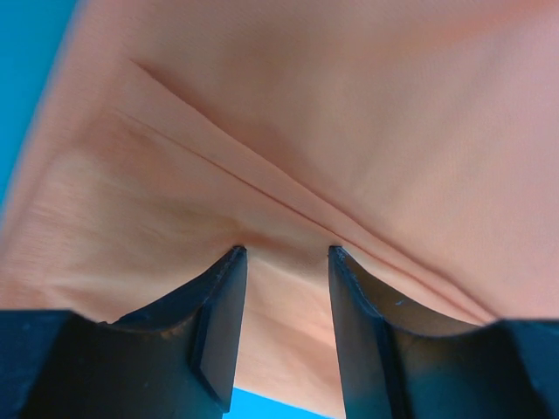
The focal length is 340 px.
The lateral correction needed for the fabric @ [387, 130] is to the right.
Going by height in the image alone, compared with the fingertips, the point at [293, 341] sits lower.
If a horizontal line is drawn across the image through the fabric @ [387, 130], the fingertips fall below it.
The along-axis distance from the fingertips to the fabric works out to 2.8 cm.
